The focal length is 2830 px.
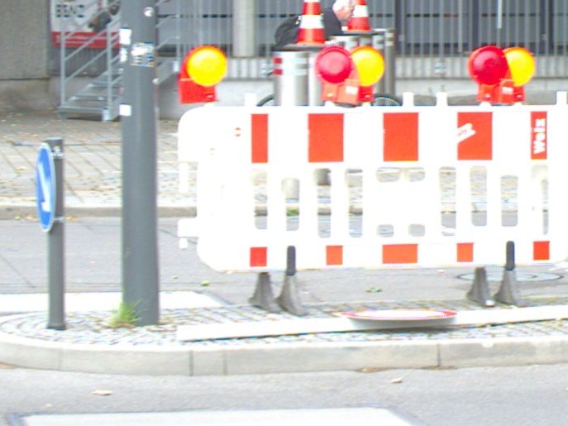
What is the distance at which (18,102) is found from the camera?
139 feet

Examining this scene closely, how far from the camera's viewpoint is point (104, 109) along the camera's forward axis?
39895 mm

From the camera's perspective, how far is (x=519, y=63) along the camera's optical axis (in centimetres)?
4024

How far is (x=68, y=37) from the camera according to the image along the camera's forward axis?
43060 millimetres

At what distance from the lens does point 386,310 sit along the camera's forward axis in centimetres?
1474

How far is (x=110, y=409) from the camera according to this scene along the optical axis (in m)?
12.0

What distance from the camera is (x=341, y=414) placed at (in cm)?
1176

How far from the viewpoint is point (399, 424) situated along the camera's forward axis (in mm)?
11482

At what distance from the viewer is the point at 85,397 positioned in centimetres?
1222

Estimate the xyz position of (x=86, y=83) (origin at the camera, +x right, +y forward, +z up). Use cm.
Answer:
(-300, 4308, 196)

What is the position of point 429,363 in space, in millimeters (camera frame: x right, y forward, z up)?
(664, 12932, -683)

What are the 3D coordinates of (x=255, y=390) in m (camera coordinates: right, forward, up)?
(-0.13, 12.53, -0.78)
